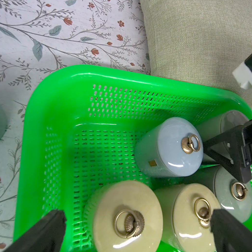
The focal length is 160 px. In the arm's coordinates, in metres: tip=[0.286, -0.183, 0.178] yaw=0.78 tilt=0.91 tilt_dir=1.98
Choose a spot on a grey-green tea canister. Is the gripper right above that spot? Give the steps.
Grey-green tea canister: pixel (231, 120)
Going straight down, the gripper lands at: (110, 207)
Gap right in the picture ≈ 0.178 m
Gap up in the picture ≈ 0.109 m
Picture right, in the arm's axes = (cos(yaw), sin(yaw)) = (cos(0.78), sin(0.78)) = (0.711, 0.703)
Picture up, in the arm's axes = (-sin(yaw), cos(yaw)) = (-0.703, 0.711)
Move = gap right × picture right + gap up × picture up = 0.178 × (0.711, 0.703) + 0.109 × (-0.703, 0.711) = (0.050, 0.203) m
New position = tip + move = (0.286, -0.183) + (0.050, 0.203) = (0.336, 0.020) m
Length of the move = √(0.050² + 0.203²) = 0.209 m
Lined up (within 0.02 m)? 0.209 ≥ 0.02, so no
